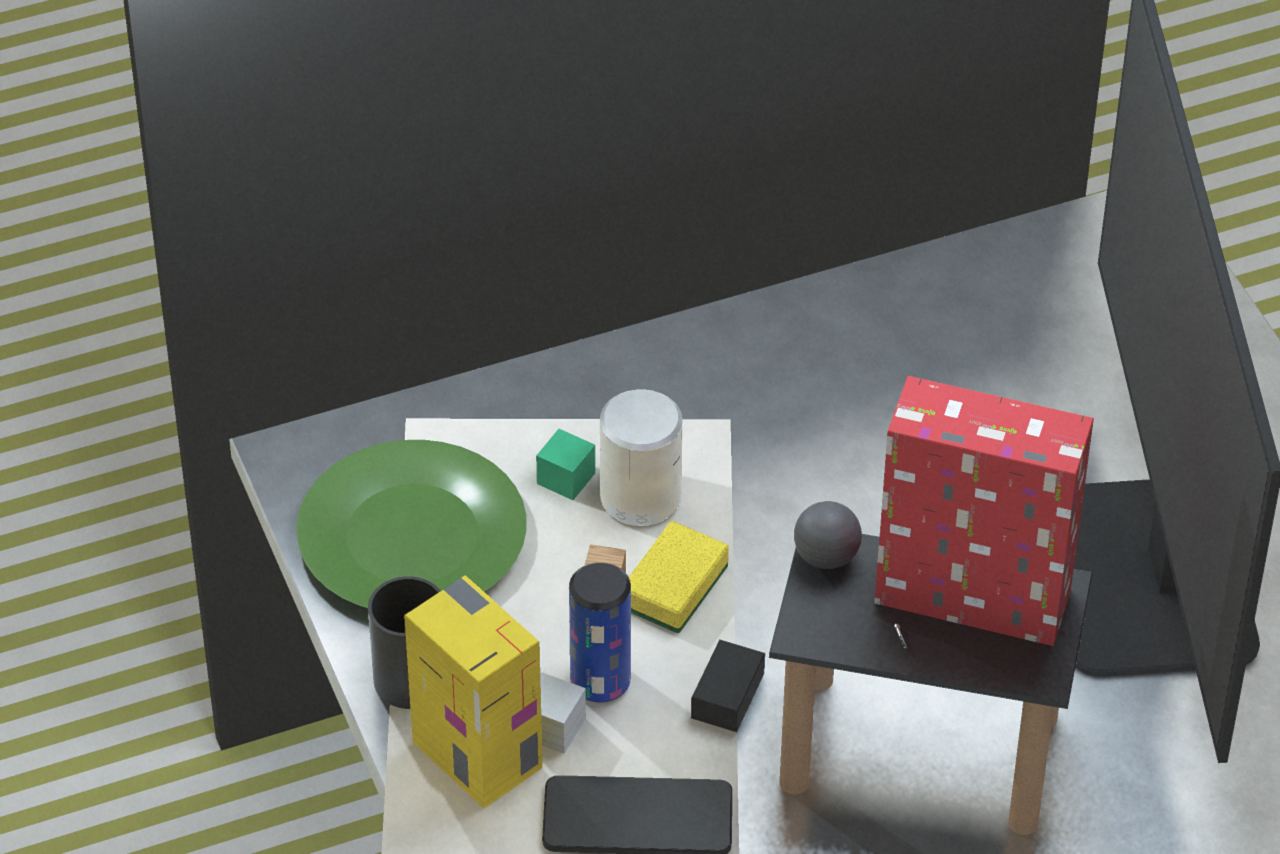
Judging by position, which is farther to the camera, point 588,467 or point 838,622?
point 588,467

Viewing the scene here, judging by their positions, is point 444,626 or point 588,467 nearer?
point 444,626

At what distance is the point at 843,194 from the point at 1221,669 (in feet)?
3.000

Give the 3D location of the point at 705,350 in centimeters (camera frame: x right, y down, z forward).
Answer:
(6.2, -7.2, 366.4)

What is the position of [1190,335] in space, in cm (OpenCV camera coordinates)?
(45.4, -7.6, 319.7)

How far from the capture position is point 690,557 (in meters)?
3.451

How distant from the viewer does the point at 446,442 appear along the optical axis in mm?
3583

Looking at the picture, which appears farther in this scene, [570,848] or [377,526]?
[377,526]

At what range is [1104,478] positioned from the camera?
355.7 centimetres

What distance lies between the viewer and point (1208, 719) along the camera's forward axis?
10.587 feet

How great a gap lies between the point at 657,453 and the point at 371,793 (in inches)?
33.16

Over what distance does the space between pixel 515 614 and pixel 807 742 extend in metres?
0.325

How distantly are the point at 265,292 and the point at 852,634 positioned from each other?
79.9 centimetres

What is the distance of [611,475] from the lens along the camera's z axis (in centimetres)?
347.5

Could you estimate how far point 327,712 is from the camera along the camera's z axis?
419.7 cm

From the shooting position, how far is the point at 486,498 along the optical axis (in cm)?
352.3

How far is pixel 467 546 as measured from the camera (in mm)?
3492
